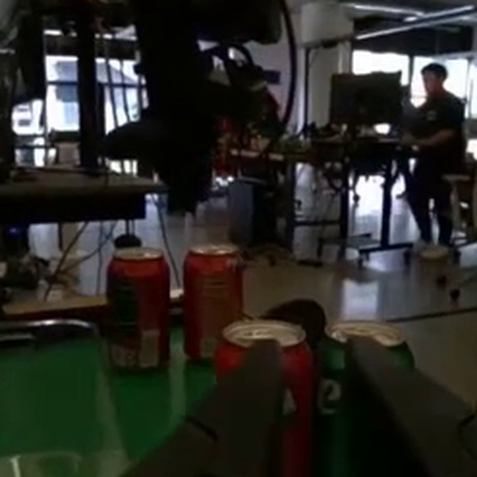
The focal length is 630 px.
Quick one: tapping the green soda can at pixel (333, 462) to move it farther from the red soda can at pixel (140, 288). right or left side, as seen in the image? Return JSON.
Answer:
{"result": "left"}
If the photo were cut vertically halfway between the red soda can at pixel (140, 288) and the green soda can at pixel (333, 462), would the green soda can at pixel (333, 462) be on the left or right piece? Return JSON.
Answer:
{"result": "right"}
